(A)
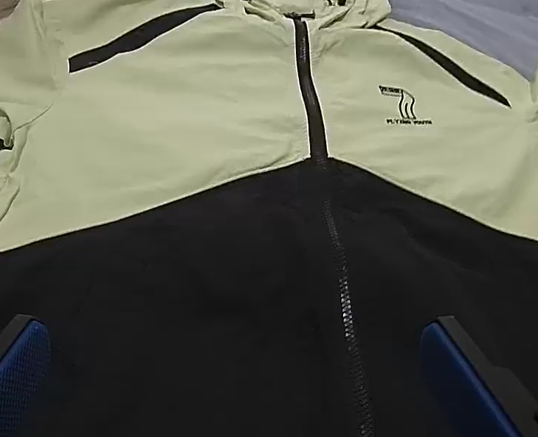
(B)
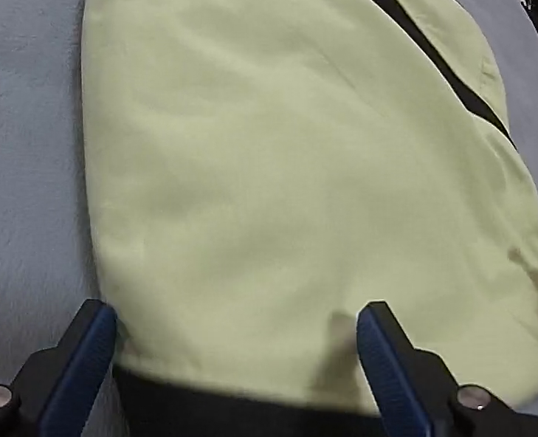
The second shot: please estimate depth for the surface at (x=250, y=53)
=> 17 centimeters.
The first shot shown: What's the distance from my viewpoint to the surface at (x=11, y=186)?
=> The depth is 35 centimeters.
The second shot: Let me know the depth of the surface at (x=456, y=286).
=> I'd estimate 20 centimeters.
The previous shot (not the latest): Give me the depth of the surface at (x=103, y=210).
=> Estimated at 35 centimeters.
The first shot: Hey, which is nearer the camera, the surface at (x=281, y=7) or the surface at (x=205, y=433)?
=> I'd say the surface at (x=205, y=433).
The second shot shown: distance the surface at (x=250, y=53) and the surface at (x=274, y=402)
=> roughly 13 centimeters
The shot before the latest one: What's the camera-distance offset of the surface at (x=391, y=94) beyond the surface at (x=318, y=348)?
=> Around 21 centimeters, I think.
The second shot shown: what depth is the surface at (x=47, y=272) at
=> That's 14 centimeters.
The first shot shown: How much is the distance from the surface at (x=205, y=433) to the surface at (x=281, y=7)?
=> roughly 55 centimeters
